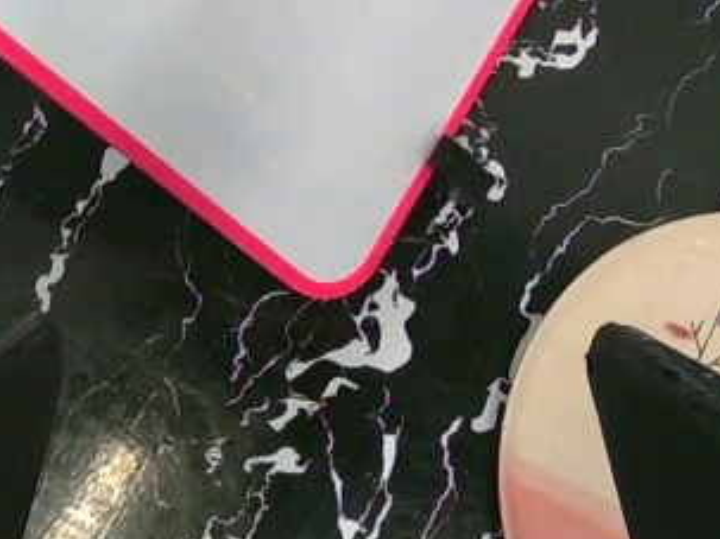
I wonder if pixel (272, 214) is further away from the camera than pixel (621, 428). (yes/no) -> yes
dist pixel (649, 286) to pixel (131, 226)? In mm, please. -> 205 mm
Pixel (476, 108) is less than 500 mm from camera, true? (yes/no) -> yes
